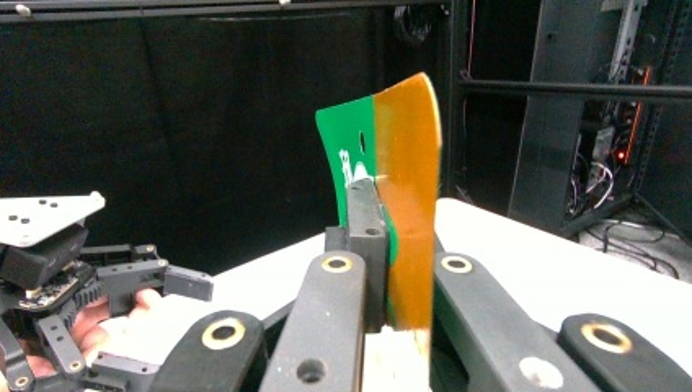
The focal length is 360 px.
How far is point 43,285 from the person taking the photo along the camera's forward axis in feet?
0.736

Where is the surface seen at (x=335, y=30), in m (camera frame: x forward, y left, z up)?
(1.149, 0.033, 0.537)

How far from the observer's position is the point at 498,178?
139.9cm

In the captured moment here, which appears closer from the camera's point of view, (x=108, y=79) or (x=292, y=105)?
(x=108, y=79)

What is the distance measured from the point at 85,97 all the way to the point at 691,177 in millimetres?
1985

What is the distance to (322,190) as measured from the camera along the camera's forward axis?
4.185ft

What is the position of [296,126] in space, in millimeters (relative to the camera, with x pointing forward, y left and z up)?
(1158, 160, 225)

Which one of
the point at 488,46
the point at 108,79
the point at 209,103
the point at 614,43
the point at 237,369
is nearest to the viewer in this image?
the point at 237,369

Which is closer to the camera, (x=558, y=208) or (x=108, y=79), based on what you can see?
(x=108, y=79)

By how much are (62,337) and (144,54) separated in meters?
0.875

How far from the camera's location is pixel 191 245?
41.66 inches

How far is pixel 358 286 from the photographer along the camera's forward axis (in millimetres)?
66

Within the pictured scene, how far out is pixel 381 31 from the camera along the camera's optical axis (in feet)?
4.060

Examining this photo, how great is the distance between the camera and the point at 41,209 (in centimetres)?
22.1

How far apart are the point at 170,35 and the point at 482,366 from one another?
1069mm

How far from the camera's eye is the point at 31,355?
0.216 m

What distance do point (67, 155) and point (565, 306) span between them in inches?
41.08

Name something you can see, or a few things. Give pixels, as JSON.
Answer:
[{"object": "pouch", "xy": [403, 214]}]
